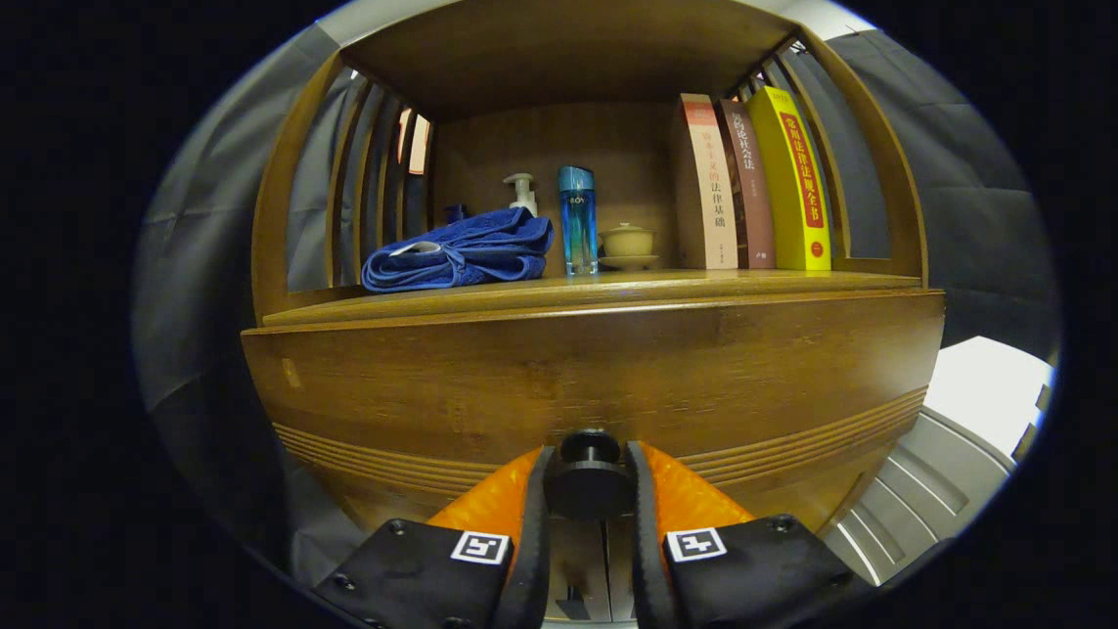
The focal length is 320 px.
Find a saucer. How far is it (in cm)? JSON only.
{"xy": [624, 262], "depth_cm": 43.7}
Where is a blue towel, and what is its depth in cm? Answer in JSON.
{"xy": [489, 247], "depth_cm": 25.9}
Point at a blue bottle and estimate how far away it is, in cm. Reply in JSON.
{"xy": [576, 194], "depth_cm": 42.7}
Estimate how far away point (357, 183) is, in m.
0.285
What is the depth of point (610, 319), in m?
0.155
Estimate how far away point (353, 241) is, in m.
0.298
